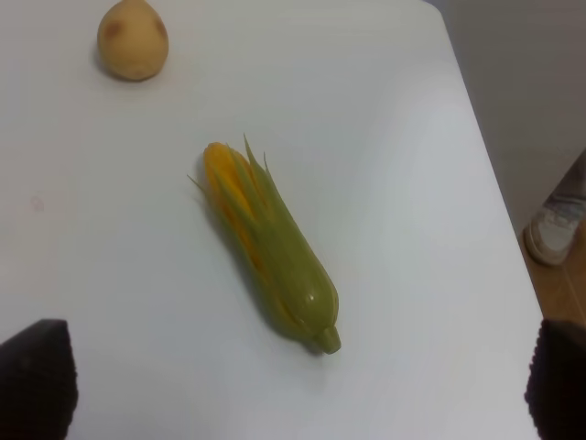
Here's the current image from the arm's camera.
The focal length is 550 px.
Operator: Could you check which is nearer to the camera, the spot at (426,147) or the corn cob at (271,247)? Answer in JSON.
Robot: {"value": "corn cob at (271,247)"}
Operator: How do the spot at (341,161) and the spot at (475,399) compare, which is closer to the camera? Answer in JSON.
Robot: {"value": "spot at (475,399)"}
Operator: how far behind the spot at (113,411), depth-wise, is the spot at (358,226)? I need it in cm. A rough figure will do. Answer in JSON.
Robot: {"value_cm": 10}
